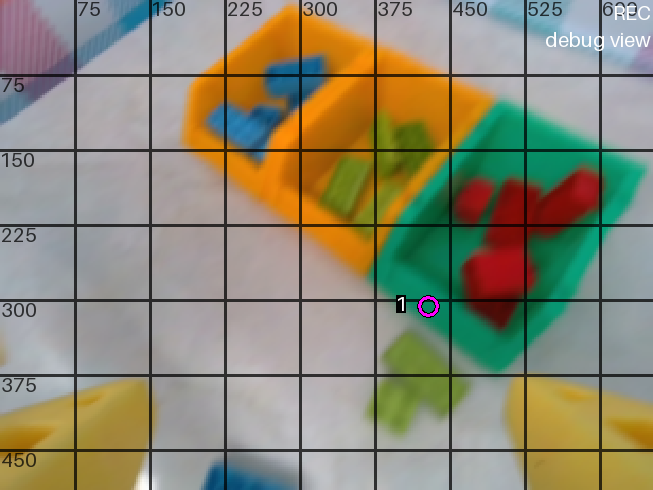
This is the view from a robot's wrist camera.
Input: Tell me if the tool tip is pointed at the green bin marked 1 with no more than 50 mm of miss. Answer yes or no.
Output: No.
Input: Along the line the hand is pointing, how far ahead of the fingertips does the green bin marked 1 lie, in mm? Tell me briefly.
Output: Around 180 mm forward.
